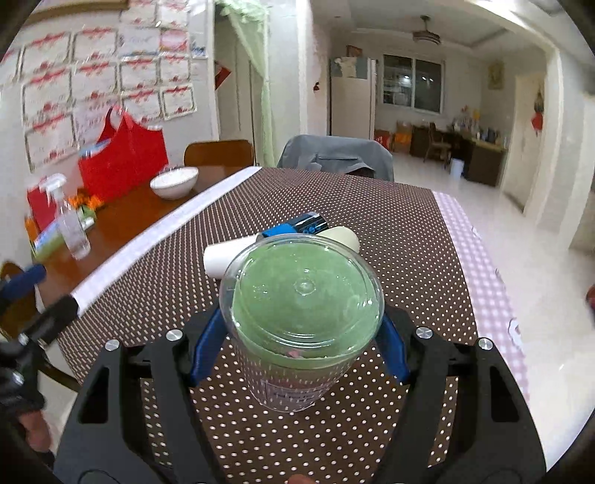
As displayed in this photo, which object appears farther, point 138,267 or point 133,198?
point 133,198

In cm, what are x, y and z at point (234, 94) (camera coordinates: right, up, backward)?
(-69.6, 145.6, -209.7)

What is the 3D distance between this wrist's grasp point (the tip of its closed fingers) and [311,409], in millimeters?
156

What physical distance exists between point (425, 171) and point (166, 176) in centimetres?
363.1

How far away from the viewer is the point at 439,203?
583mm

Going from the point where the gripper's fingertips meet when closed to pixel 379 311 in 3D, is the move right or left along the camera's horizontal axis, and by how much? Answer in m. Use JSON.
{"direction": "right", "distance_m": 0.033}

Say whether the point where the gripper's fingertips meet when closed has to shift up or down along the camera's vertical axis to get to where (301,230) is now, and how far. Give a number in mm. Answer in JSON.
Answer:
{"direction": "up", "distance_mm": 36}

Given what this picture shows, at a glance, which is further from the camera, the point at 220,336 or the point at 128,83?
the point at 128,83

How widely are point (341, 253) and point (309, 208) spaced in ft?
1.48

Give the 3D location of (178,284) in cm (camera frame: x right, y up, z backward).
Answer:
(-20.0, -9.0, -33.7)

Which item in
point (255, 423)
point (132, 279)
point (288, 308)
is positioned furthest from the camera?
point (132, 279)

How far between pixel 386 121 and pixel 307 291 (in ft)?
16.92

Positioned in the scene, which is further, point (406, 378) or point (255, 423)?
point (255, 423)

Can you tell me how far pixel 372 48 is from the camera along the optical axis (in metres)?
3.44

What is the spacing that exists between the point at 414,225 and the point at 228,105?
93.96 inches

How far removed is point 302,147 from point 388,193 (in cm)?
53.1

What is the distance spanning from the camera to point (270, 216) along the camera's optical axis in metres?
0.53

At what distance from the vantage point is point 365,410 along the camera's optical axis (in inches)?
6.94

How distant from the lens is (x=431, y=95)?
11.857ft

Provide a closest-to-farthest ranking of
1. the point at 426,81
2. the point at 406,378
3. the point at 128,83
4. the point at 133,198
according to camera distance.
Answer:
the point at 406,378
the point at 133,198
the point at 128,83
the point at 426,81

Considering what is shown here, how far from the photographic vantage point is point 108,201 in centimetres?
68.2

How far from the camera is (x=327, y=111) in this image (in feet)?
10.73

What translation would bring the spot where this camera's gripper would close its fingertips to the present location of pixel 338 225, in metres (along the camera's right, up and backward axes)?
(0.083, 0.047, -0.358)

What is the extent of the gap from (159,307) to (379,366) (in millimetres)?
317

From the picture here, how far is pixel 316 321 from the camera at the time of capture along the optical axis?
3.29 inches

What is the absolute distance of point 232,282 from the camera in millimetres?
95

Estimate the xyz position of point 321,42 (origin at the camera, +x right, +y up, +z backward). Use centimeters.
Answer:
(31.8, 263.7, -242.7)
